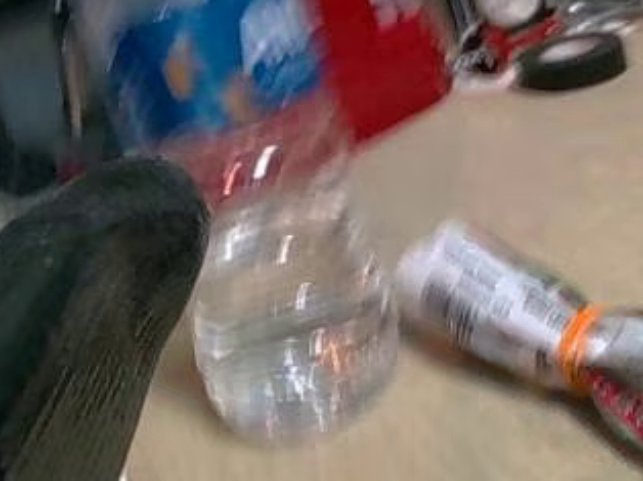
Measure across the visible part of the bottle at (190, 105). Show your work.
Actual size ≈ 5.9 cm
Endpoints: (120, 131), (321, 59)
Apparent size = √((321 - 120)² + (131 - 59)²) = 214 px
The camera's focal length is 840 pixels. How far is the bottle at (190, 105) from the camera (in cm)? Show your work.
Depth = focal length · actual size / apparent size = 840 · 5.9 / 214 = 23.2 cm
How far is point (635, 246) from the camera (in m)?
0.315
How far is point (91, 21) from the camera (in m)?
0.226
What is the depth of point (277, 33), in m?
0.229
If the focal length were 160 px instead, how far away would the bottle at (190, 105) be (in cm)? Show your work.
Depth = focal length · actual size / apparent size = 160 · 5.9 / 214 = 4.4 cm
